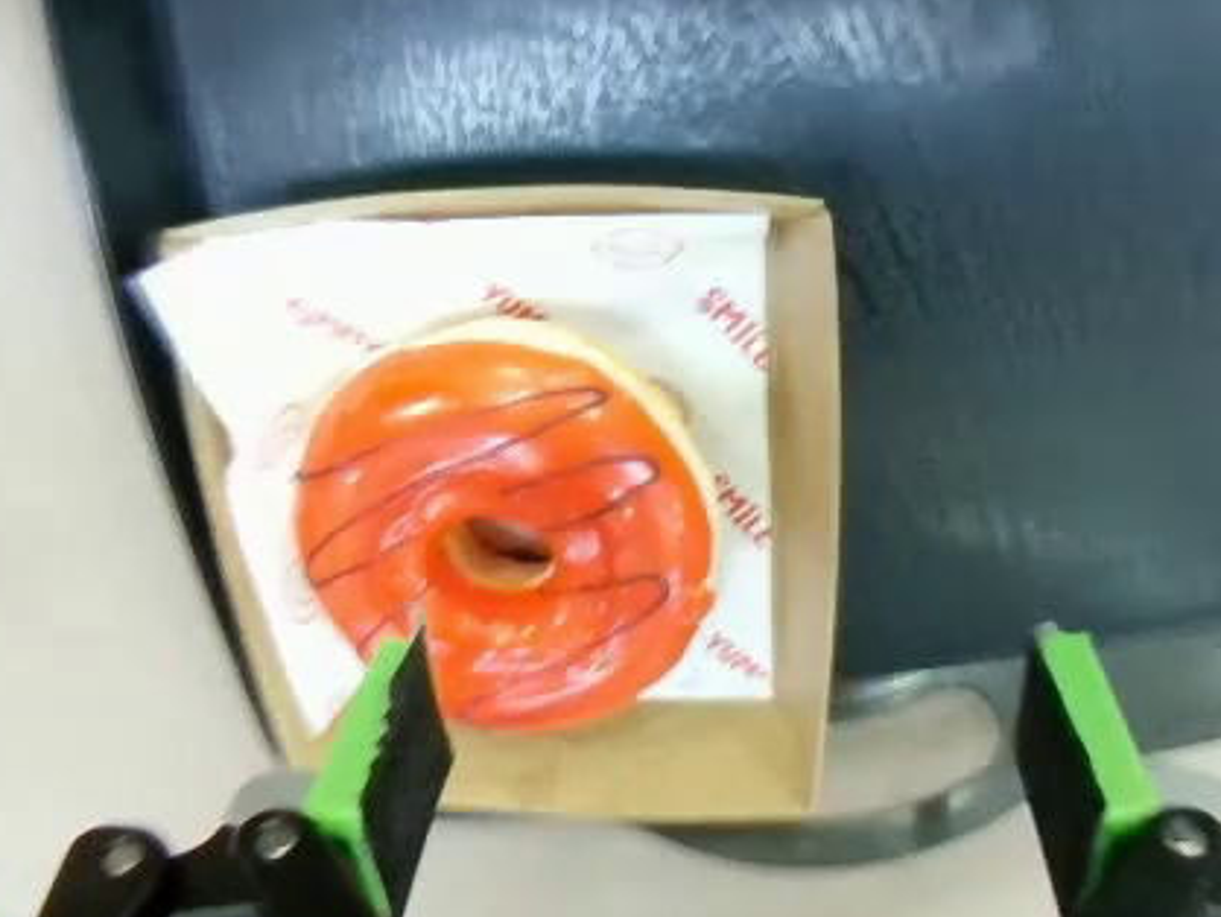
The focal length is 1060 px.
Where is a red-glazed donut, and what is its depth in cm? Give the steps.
Location: (503, 492)
Opposite edges: (336, 395), (683, 649)
Size in pixels = sqrt((683 - 336)^2 + (649 - 395)^2) = 430 px
True size ≈ 8.8 cm
Depth = focal length * true size / size in pixels = 1060 * 8.8 / 430 = 21.7 cm
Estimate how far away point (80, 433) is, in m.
0.25
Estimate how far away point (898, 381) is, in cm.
23.0
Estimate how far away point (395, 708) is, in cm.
11.9
